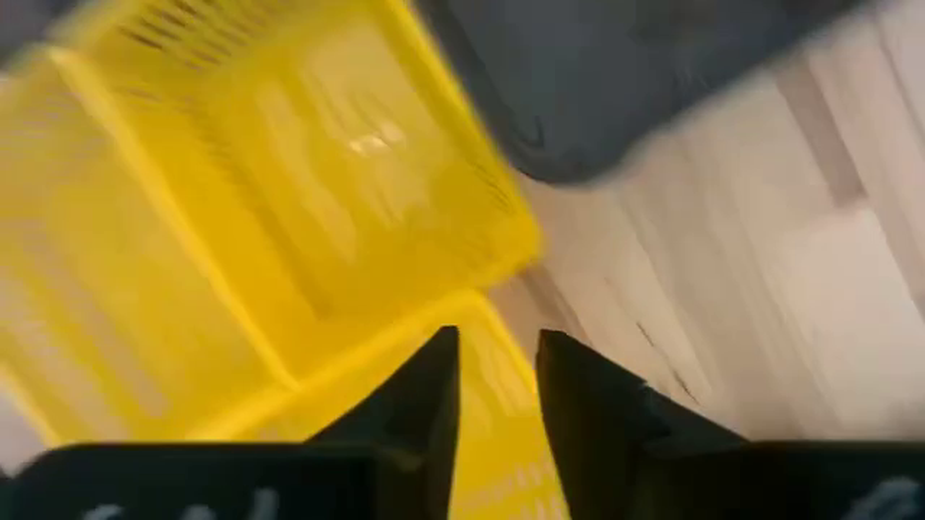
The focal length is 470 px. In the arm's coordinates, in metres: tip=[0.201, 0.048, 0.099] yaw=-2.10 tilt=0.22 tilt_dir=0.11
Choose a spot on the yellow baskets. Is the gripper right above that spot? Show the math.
Yellow baskets: pixel (289, 188)
Where the gripper would land: (516, 260)
Gap right in the image ≈ -0.105 m
Gap up in the image ≈ 0.033 m
Image right, in the arm's axes = (cos(yaw), sin(yaw)) = (cos(-2.10), sin(-2.10)) = (-0.505, -0.863)
Image up, in the arm's axes = (-sin(yaw), cos(yaw)) = (0.863, -0.505)
Move = gap right × image right + gap up × image up = -0.105 × (-0.505, -0.863) + 0.033 × (0.863, -0.505) = (0.082, 0.074) m
Target = tip + move = (0.201, 0.048) + (0.082, 0.074) = (0.283, 0.122) m
Length of the move = √(0.082² + 0.074²) = 0.110 m
Lined up (within 0.02 m)? 0.110 ≥ 0.02, so no
